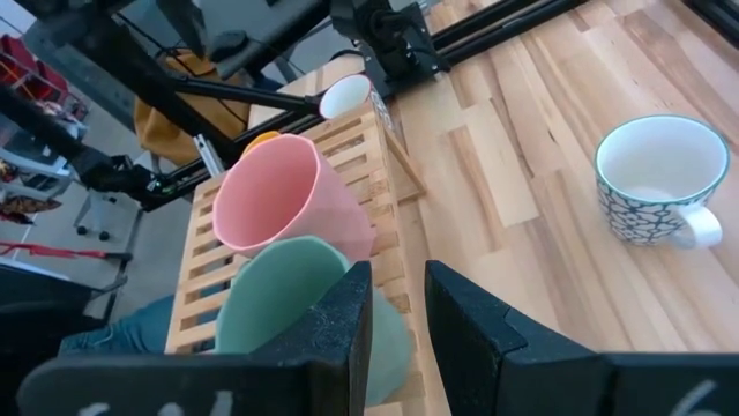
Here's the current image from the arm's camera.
Q: In terms of depth, which comes first from the camera: the spot at pixel (295, 273) or the spot at pixel (114, 286)? Answer in a sentence.
A: It's the spot at pixel (295, 273).
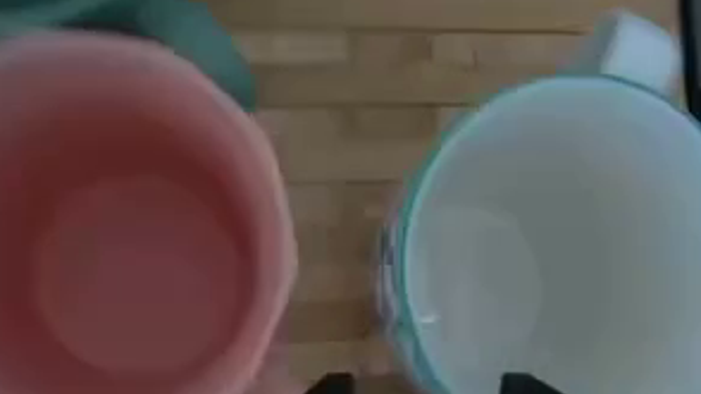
Q: In terms of depth, which comes first from the camera: the spot at pixel (501, 77) or the spot at pixel (511, 297)? Answer in a sentence.
A: It's the spot at pixel (511, 297).
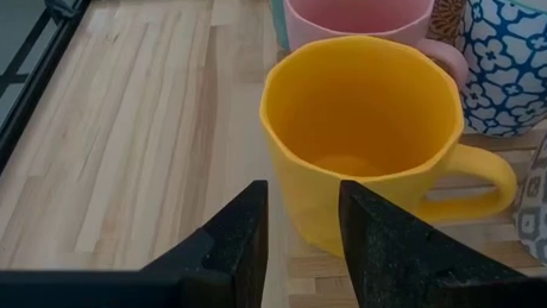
Q: In terms of depth, which comes first from the camera: the spot at pixel (169, 155) or the spot at pixel (305, 131)? Answer in a sentence.
A: It's the spot at pixel (305, 131).
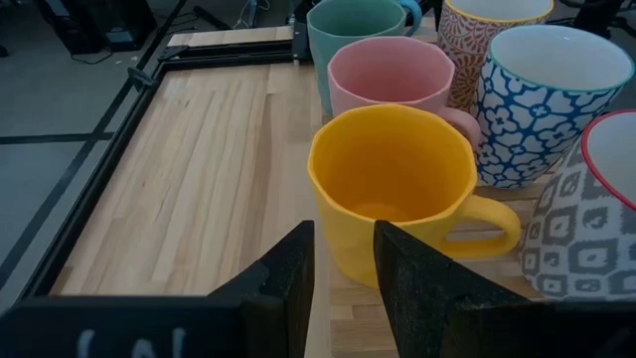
Q: In terms of depth, which comes first from the camera: the spot at pixel (456, 57) or the spot at pixel (118, 116)? Answer in a sentence.
A: It's the spot at pixel (456, 57).
